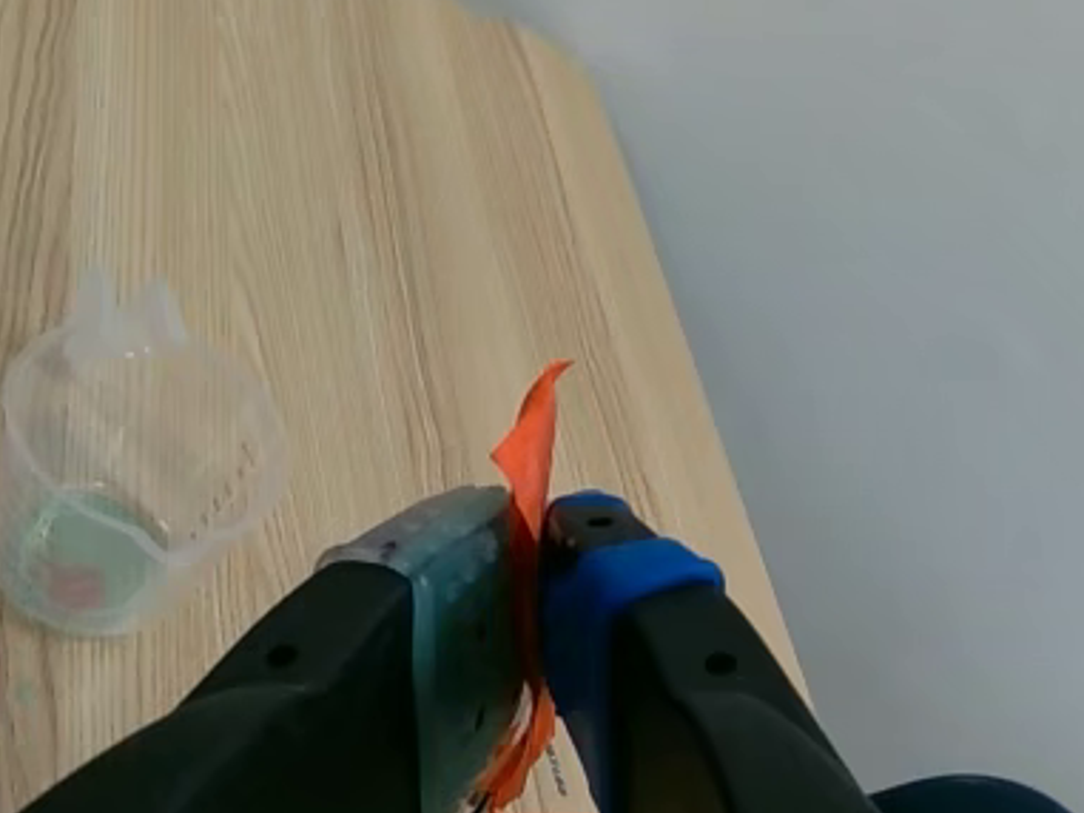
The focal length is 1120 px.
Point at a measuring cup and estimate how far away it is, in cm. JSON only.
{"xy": [106, 376], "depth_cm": 39.8}
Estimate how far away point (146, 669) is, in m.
0.411
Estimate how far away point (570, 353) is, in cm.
68.2
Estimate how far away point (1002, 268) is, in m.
0.920
